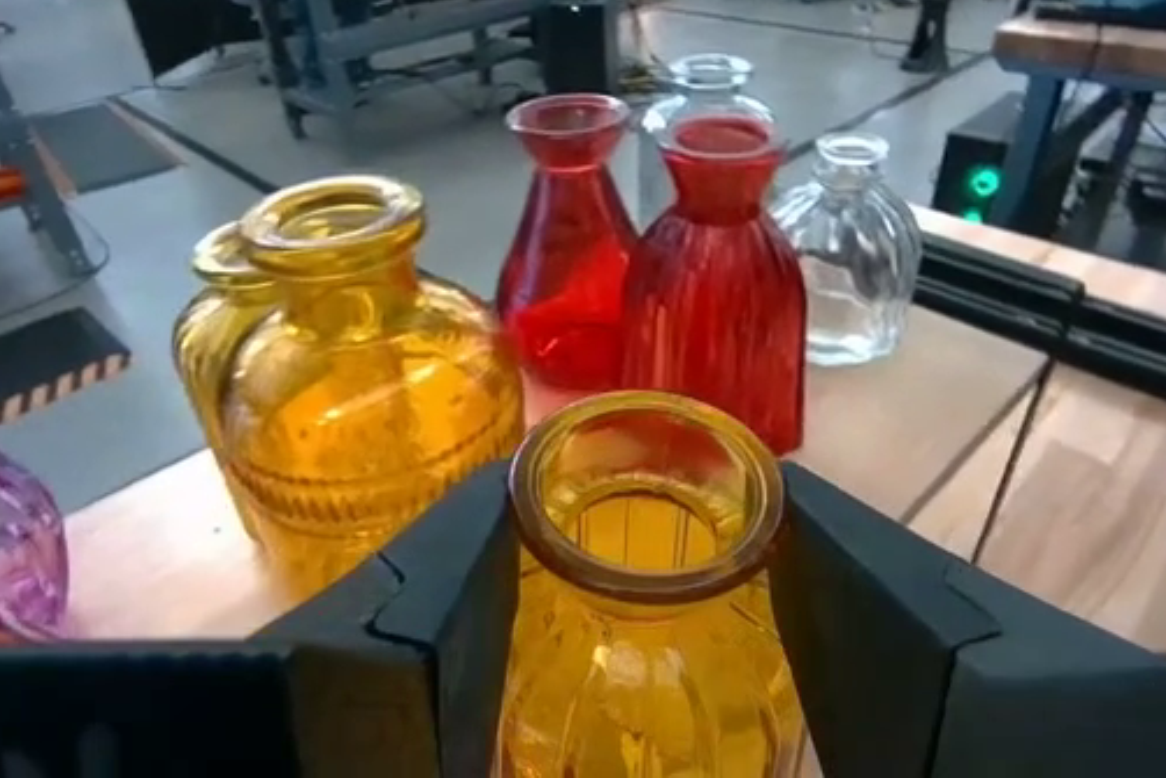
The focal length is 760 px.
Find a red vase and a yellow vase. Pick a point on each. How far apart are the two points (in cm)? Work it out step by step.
Red vase: at (560, 291), depth ≈ 27.2 cm
Yellow vase: at (384, 358), depth ≈ 14.4 cm
Difference across the image ≈ 3.9 cm
Depth difference = 27.2 − 14.4 = 12.8 cm
Distance = √(difference across the image² + depth difference²) = √(3.9² + 12.8²) = 13.4 cm
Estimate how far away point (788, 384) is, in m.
0.241
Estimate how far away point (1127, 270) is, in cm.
63.0
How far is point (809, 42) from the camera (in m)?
4.576
